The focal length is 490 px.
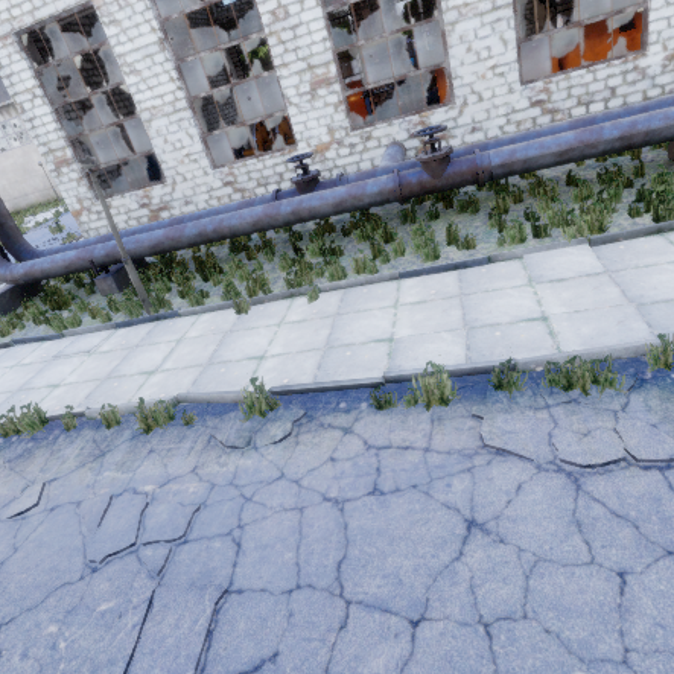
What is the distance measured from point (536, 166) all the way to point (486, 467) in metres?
6.91

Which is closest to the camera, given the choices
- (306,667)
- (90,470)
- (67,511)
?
(306,667)

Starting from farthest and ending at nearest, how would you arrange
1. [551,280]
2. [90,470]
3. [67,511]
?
[551,280], [90,470], [67,511]

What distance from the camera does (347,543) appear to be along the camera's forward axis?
4.21 meters

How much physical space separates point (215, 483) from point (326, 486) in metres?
1.30

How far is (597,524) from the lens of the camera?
3.80 m

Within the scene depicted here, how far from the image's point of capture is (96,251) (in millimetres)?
11879

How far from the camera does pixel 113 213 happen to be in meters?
16.2

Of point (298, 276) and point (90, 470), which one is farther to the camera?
point (298, 276)

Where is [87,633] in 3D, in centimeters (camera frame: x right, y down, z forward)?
(-210, 248, 411)

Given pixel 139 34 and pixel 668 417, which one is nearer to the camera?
pixel 668 417

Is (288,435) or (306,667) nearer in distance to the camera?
(306,667)

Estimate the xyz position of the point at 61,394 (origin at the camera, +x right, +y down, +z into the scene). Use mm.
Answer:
(-4678, 968, 8150)

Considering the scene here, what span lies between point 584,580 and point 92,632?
3894 millimetres

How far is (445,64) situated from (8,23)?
12528 millimetres

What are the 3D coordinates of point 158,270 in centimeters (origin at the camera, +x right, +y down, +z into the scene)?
(-457, -173, 1225)

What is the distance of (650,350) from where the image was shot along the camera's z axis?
195 inches

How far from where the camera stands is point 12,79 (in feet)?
47.0

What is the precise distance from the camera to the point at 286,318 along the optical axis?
8.39 meters

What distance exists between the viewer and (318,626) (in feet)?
12.0

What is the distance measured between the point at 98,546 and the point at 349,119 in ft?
40.4

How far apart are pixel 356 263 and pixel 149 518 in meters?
5.66

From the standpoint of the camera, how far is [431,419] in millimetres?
5269
